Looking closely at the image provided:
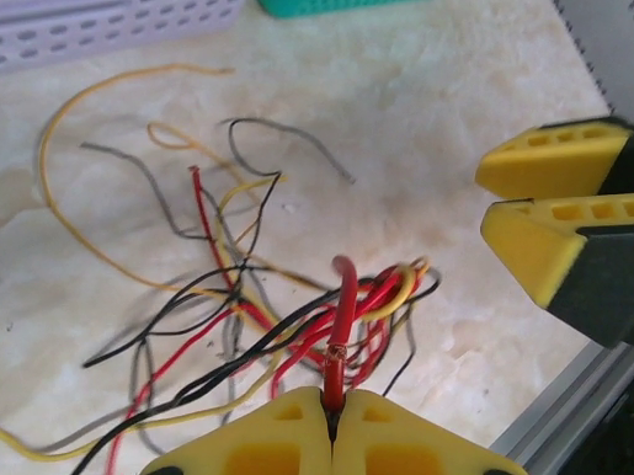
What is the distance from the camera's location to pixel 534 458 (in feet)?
1.175

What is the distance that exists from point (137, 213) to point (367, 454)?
0.774 ft

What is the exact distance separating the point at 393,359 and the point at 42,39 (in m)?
0.274

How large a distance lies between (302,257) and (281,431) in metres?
0.241

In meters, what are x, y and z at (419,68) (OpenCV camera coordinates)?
(0.088, -0.146, 0.415)

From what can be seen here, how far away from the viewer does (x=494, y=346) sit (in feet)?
1.211

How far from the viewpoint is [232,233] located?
29.7 centimetres

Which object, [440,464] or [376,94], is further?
[376,94]

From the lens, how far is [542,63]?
0.507 meters

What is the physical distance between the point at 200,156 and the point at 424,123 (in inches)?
7.62

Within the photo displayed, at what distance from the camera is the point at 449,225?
0.382 meters

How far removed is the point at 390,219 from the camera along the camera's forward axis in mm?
356

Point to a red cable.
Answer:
(346, 303)

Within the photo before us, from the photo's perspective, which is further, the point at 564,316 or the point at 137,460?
the point at 137,460

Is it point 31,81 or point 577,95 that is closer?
point 31,81

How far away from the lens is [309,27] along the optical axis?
1.214 ft

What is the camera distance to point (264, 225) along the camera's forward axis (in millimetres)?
309

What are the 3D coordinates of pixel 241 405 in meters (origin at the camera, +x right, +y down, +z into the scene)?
(-0.042, 0.094, 0.272)
